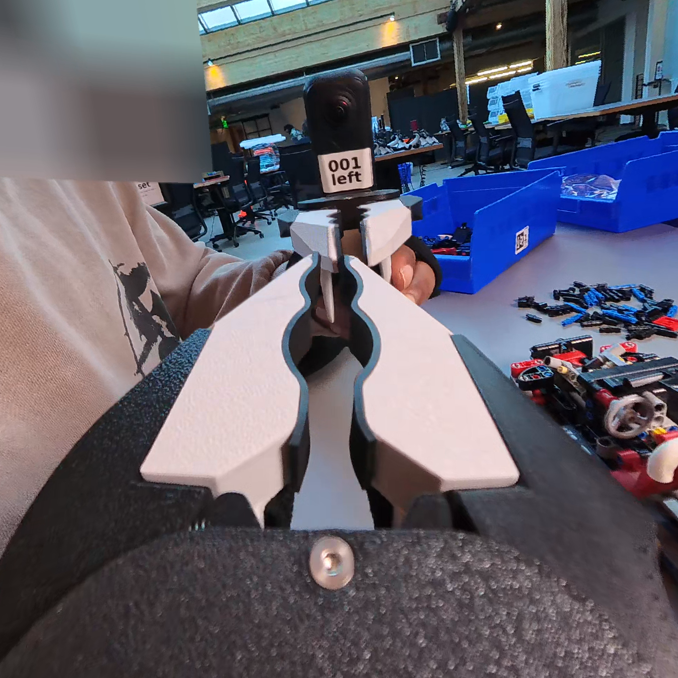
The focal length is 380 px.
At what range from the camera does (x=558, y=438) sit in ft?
0.24

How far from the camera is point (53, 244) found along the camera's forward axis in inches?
9.54

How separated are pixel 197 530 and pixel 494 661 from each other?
0.137 feet

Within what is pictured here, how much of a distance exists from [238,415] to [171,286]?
367mm

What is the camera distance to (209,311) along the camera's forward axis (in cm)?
39.8

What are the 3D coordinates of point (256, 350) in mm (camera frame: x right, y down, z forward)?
(-19, 2, 90)

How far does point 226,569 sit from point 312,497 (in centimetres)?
21.0

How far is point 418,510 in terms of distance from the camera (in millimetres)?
62

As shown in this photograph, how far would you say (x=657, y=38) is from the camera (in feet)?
14.71

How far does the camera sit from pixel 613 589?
0.06m

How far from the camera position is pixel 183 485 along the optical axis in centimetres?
6.5

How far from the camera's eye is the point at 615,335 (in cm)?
33.6

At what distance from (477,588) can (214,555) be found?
0.110 ft

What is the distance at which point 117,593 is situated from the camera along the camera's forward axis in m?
0.05

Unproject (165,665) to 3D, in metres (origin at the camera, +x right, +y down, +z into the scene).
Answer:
(-0.019, 0.035, 0.046)

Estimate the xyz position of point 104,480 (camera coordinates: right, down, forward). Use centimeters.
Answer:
(-3.8, 2.2, 6.5)
